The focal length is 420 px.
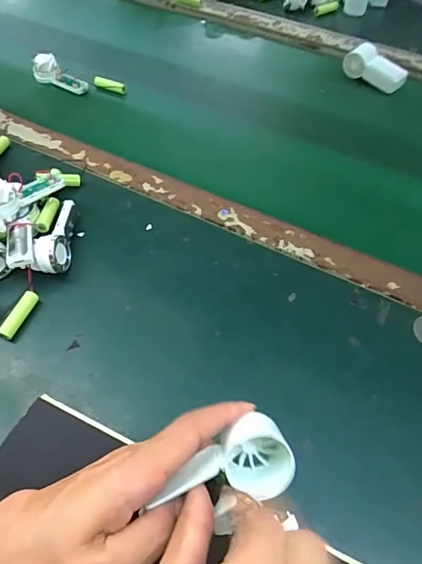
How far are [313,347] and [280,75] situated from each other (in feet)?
1.64

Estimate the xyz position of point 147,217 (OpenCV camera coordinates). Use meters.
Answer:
(-0.076, -0.078, 0.507)

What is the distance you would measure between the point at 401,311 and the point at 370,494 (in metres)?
0.18

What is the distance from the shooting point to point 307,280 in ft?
1.49

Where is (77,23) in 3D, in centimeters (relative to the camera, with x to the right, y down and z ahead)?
(-26.6, -51.4, 84.1)

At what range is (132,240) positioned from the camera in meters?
0.49

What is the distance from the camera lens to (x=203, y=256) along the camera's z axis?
46.9 cm

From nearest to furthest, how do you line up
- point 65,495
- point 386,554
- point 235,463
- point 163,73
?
point 65,495, point 235,463, point 386,554, point 163,73

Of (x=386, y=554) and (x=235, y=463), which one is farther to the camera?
(x=386, y=554)

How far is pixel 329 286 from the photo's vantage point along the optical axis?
45.0 cm

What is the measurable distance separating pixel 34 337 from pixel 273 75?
566mm

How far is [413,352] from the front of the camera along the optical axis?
1.345 ft

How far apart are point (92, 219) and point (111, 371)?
0.19m

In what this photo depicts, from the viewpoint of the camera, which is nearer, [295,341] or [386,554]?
[386,554]

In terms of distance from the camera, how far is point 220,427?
0.833 feet

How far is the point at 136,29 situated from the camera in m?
0.78

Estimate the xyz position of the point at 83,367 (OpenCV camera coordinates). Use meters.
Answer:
(-0.122, 0.081, 0.403)

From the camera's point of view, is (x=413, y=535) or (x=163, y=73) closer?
(x=413, y=535)

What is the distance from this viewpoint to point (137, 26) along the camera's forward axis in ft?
2.58

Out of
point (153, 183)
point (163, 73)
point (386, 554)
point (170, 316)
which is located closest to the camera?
point (386, 554)

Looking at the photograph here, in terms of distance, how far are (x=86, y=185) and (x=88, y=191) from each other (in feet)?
0.04

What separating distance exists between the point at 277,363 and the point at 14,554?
267 mm

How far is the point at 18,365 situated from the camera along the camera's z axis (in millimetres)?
402
